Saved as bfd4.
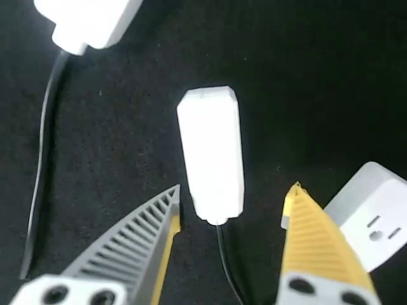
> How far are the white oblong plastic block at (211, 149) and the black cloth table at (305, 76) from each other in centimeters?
5.5 centimeters.
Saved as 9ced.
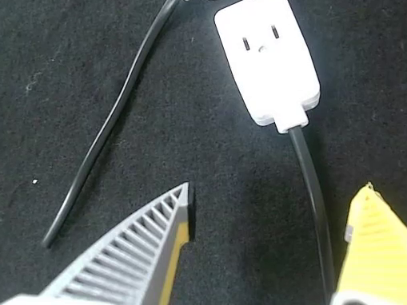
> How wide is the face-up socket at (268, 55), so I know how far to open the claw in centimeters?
3.0 centimeters.
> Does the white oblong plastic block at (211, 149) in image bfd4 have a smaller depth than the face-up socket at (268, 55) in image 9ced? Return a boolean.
True
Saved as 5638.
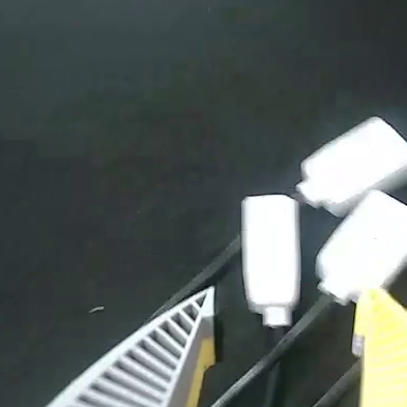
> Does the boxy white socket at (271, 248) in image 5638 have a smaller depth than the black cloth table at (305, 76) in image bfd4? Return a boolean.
False
